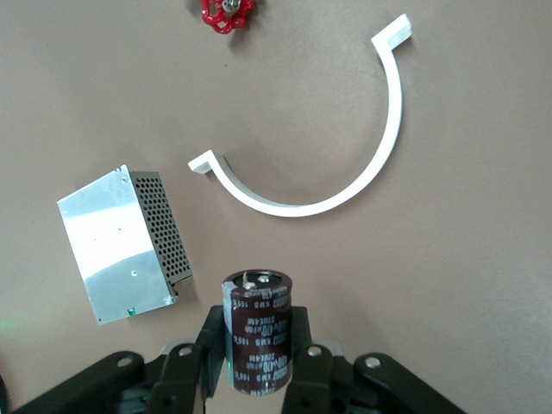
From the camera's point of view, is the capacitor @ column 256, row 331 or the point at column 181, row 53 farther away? the point at column 181, row 53
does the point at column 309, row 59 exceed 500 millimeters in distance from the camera no
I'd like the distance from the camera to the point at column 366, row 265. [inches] approximately 10.5 inches
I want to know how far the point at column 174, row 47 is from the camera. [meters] approximately 0.308 meters
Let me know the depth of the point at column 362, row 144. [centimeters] approximately 25.9 centimeters
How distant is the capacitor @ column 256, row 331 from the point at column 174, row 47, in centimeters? approximately 27.9 centimeters
